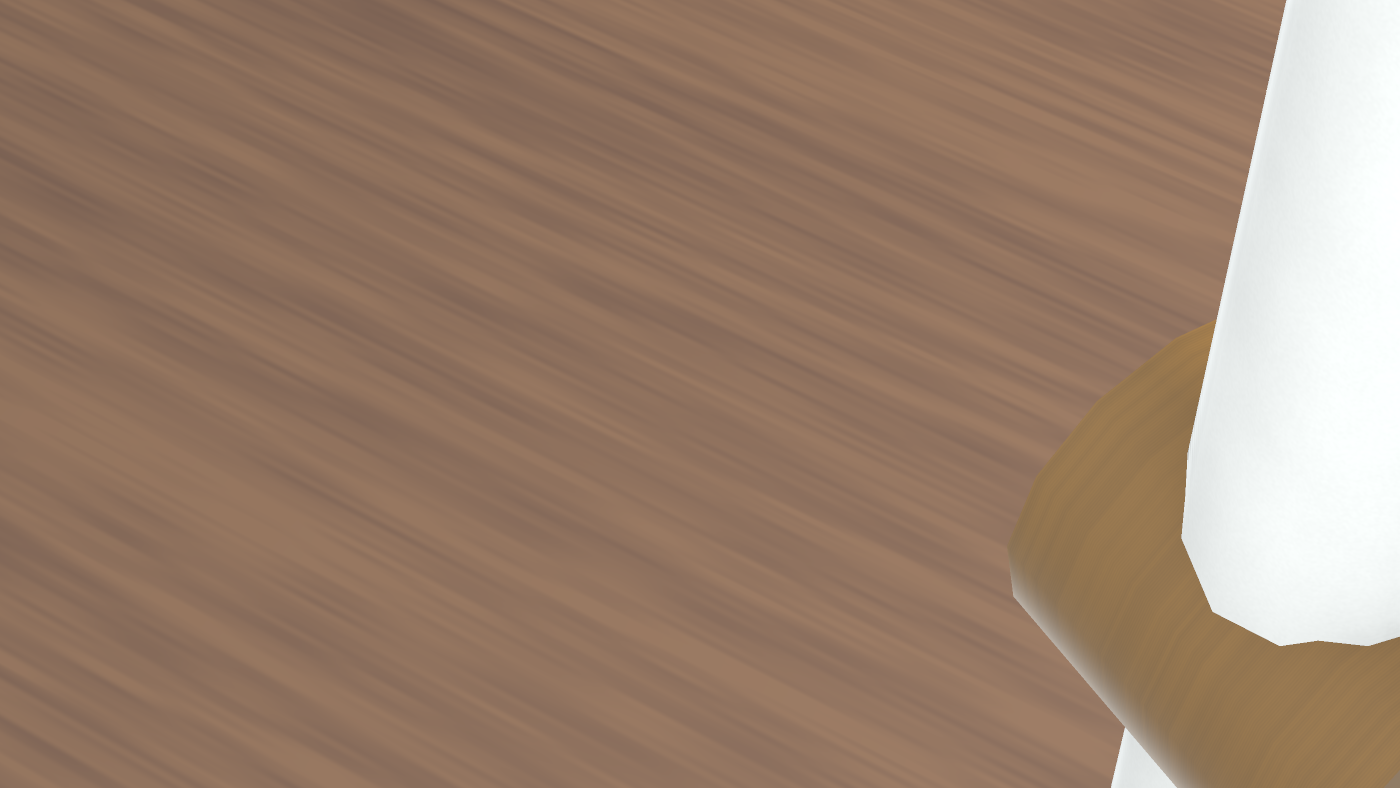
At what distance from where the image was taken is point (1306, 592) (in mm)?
479

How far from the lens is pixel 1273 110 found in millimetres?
436

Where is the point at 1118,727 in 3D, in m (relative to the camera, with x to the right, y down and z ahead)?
(0.095, 0.076, 0.704)

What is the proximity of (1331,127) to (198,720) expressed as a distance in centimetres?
36.0

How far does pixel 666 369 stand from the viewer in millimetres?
772

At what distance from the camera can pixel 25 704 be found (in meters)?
0.699

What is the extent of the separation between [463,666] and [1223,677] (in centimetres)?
25.4

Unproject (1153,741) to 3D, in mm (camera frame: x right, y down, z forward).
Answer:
(76, 58, 521)

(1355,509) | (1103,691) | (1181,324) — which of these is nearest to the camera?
(1355,509)

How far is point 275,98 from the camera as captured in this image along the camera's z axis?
83.2cm

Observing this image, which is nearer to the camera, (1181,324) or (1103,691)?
(1103,691)

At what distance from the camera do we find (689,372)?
0.772 m

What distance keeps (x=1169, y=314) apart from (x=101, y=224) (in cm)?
27.5

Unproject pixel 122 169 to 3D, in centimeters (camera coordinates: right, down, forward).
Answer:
(-15.2, -5.9, 81.2)

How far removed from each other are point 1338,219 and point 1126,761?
16.1 centimetres

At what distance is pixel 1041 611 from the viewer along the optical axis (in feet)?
1.767

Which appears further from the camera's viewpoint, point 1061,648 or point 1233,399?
point 1061,648

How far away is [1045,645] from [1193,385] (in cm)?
21.4

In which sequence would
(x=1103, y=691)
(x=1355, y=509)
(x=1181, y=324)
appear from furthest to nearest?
(x=1181, y=324) → (x=1103, y=691) → (x=1355, y=509)

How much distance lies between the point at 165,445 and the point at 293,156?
10.3 cm

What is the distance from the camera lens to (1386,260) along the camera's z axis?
424 mm

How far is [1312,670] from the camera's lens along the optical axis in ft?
1.597
